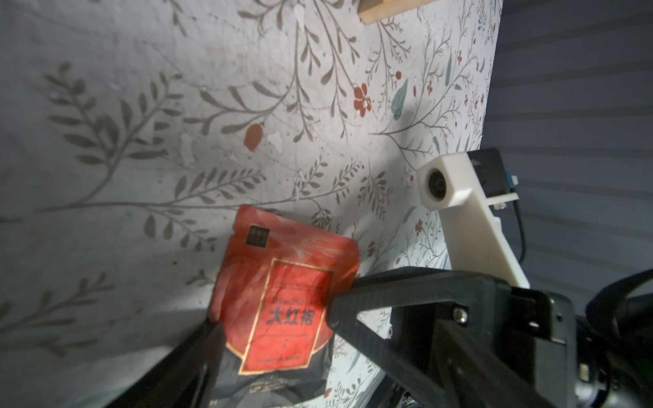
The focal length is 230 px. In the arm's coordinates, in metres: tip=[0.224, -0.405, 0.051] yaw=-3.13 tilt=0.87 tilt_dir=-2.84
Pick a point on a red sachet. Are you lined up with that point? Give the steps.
Red sachet: pixel (289, 264)
Spot straight below the gripper: (277, 298)
Error right in the picture ≈ 0.008 m
Error up in the picture ≈ 0.014 m
Picture right, in the arm's axes = (cos(yaw), sin(yaw)) = (cos(-3.13), sin(-3.13)) = (-1.000, -0.012)
Picture up, in the arm's axes = (-sin(yaw), cos(yaw)) = (0.012, -1.000)
Move = error right * picture right + error up * picture up = 0.008 * (-1.000, -0.012) + 0.014 * (0.012, -1.000) = (-0.008, -0.014) m
New position = tip + move = (0.224, -0.405) + (-0.008, -0.014) = (0.216, -0.419) m
Distance to move = sqrt((-0.008)^2 + (-0.014)^2) = 0.016 m
Lined up (within 0.02 m)? 0.016 < 0.02, so yes
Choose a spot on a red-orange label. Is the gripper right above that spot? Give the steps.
Red-orange label: pixel (291, 309)
Spot straight below the gripper: (277, 298)
Error right in the picture ≈ 0.007 m
Error up in the picture ≈ -0.010 m
Picture right, in the arm's axes = (cos(yaw), sin(yaw)) = (cos(-3.13), sin(-3.13)) = (-1.000, -0.012)
Picture up, in the arm's axes = (-sin(yaw), cos(yaw)) = (0.012, -1.000)
Move = error right * picture right + error up * picture up = 0.007 * (-1.000, -0.012) + (-0.010) * (0.012, -1.000) = (-0.007, 0.010) m
New position = tip + move = (0.224, -0.405) + (-0.007, 0.010) = (0.217, -0.395) m
Distance to move = sqrt((-0.007)^2 + 0.010^2) = 0.012 m
Lined up (within 0.02 m)? 0.012 < 0.02, so yes
